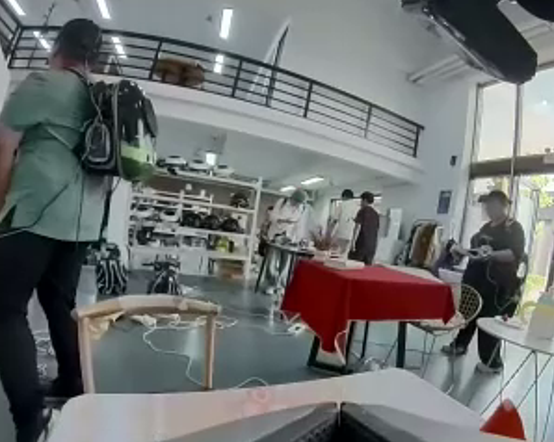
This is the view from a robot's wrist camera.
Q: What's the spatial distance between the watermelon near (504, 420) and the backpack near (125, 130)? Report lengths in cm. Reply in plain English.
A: Close to 122 cm.
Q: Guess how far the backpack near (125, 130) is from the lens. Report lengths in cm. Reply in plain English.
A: About 101 cm.
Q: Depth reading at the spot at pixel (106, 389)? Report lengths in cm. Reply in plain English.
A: 125 cm or so.
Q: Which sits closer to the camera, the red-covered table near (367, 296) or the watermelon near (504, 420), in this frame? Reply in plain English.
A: Should be the watermelon.
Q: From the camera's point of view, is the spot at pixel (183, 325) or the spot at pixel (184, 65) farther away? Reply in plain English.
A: The spot at pixel (184, 65) is further.
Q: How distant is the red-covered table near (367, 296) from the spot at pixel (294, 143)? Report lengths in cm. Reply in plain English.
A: Approximately 369 cm.
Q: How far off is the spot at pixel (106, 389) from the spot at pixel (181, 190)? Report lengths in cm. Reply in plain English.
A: Roughly 327 cm in a straight line.
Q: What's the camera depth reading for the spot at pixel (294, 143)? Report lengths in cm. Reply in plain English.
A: It's roughly 454 cm from the lens.
